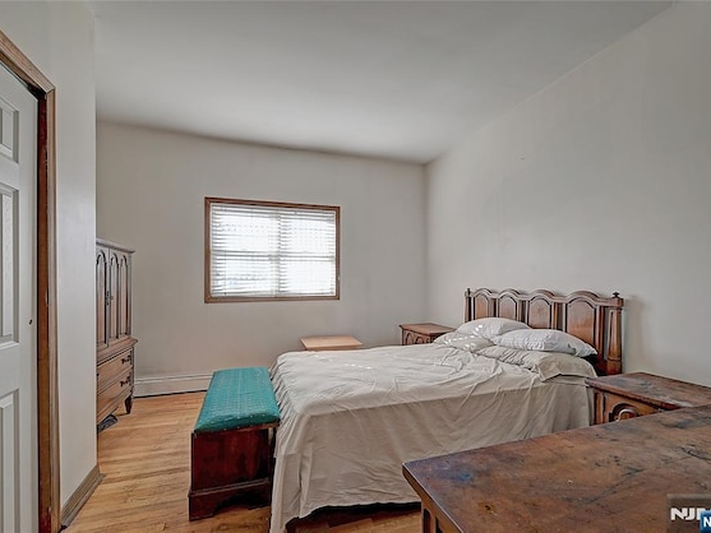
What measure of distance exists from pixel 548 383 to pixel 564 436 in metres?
1.35

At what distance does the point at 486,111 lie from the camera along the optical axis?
134 inches

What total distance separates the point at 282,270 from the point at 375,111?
2119mm

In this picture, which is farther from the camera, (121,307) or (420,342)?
(420,342)

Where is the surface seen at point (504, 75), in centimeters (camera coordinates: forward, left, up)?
(281, -119, 153)

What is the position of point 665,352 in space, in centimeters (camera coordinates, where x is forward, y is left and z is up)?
(221, -191, -53)

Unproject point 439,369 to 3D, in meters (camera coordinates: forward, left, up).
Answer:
(2.50, -0.60, -0.74)

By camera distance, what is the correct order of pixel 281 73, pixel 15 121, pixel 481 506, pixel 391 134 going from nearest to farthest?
pixel 481 506 < pixel 15 121 < pixel 281 73 < pixel 391 134

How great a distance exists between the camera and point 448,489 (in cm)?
81

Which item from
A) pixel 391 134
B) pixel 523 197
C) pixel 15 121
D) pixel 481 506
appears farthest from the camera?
pixel 391 134

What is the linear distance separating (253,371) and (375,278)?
2350 millimetres

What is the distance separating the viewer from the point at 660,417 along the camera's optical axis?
1.30 meters

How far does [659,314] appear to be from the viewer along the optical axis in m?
2.25

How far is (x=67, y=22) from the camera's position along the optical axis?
177cm

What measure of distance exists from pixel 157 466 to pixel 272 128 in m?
3.19

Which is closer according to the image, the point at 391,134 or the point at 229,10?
the point at 229,10

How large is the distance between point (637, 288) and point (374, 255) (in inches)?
111

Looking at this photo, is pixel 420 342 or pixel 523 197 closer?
pixel 523 197

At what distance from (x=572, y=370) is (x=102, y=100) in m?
4.44

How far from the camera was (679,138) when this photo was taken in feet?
7.06

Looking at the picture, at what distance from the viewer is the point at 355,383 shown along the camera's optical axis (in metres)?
2.13

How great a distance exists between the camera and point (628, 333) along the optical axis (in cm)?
241

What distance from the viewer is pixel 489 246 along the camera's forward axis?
367 centimetres
